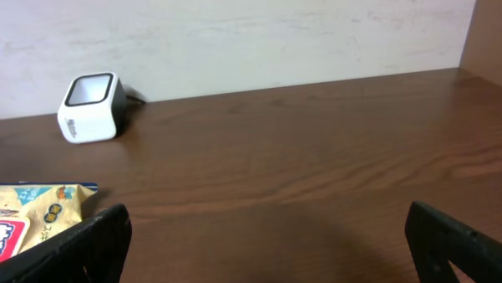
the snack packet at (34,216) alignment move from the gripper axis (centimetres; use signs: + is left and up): +23.5, -12.1
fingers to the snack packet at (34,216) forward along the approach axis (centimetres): 13.9
